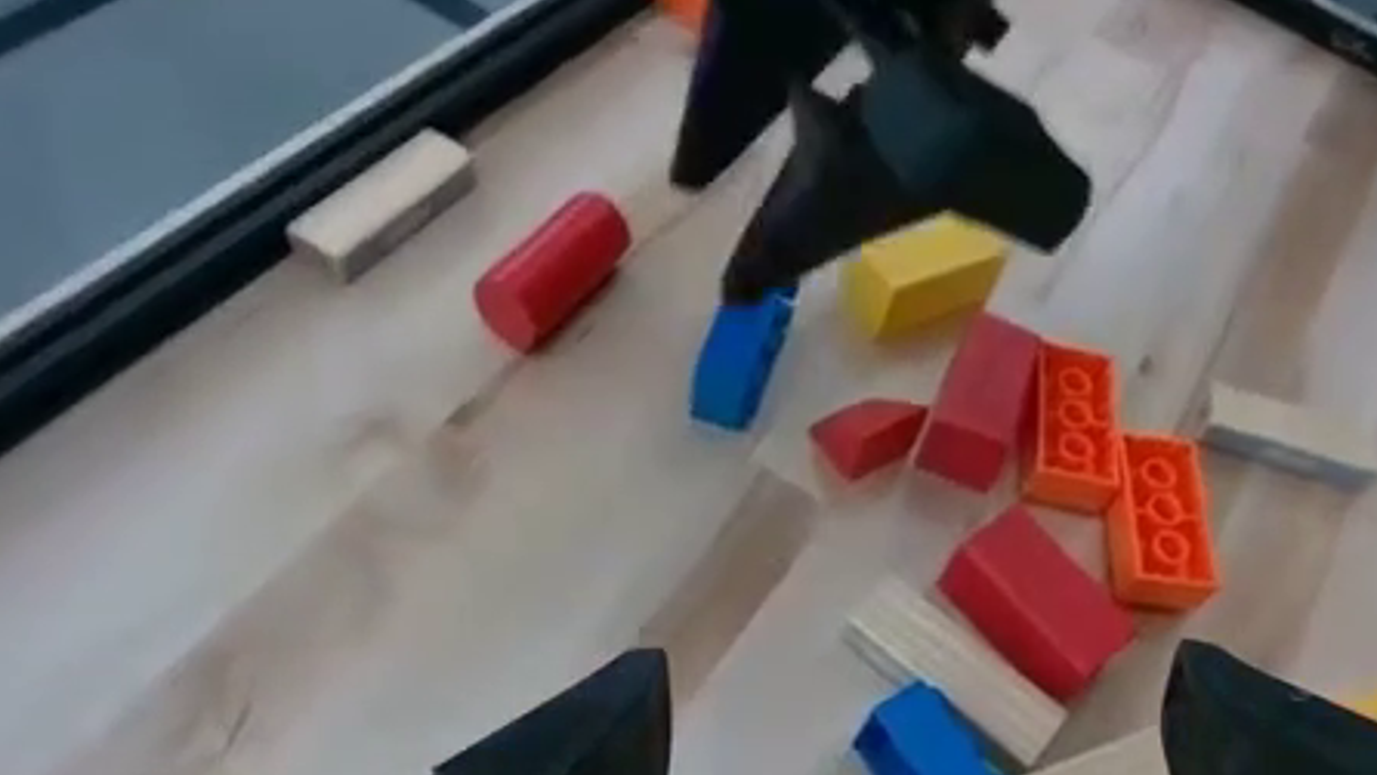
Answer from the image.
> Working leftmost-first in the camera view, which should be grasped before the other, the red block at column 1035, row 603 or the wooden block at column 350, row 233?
The wooden block
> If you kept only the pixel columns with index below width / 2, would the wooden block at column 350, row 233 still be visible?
Yes
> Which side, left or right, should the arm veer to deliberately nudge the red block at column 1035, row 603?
Right
